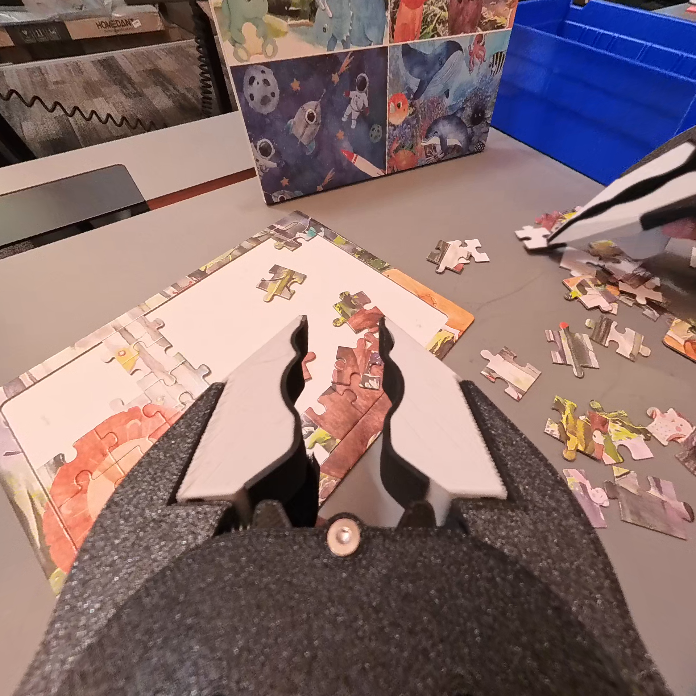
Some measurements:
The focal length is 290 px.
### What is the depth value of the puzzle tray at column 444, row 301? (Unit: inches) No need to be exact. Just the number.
10

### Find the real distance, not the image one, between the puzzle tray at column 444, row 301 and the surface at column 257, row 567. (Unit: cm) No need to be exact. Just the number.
24

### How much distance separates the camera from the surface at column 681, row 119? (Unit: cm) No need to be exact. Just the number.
27

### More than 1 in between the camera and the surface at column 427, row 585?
yes

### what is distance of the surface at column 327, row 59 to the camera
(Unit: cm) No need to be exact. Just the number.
26

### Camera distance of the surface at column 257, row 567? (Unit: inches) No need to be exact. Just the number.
2

